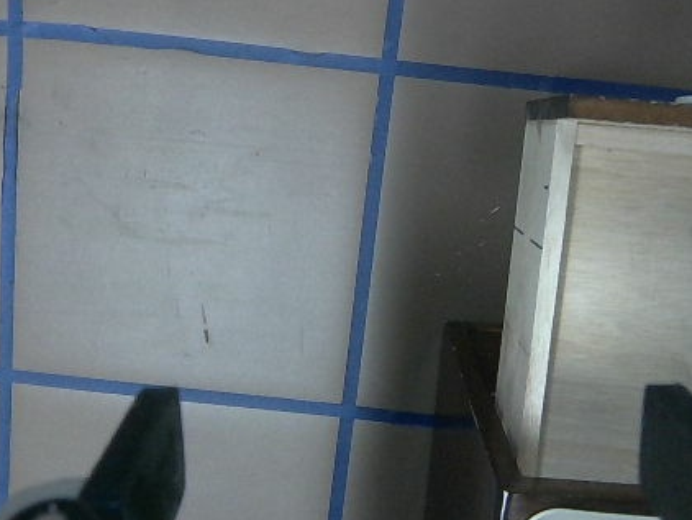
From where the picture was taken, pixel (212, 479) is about twenty-two inches away.
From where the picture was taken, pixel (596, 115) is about twelve inches away.
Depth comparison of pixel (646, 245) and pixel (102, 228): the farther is pixel (102, 228).
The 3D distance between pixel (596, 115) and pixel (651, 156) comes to three inches.
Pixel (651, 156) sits fifteen inches from the camera.
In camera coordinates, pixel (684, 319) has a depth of fifteen inches.
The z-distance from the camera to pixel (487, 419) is fifteen inches.
